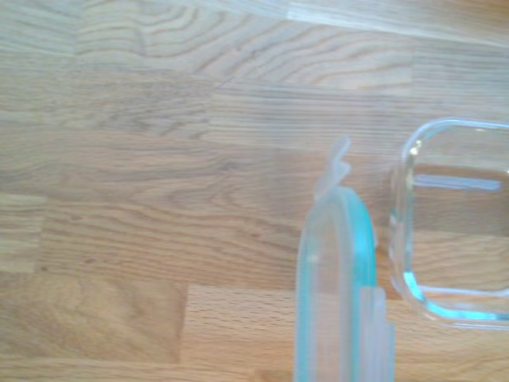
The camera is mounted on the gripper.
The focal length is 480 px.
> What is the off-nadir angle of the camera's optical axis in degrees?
12 degrees.
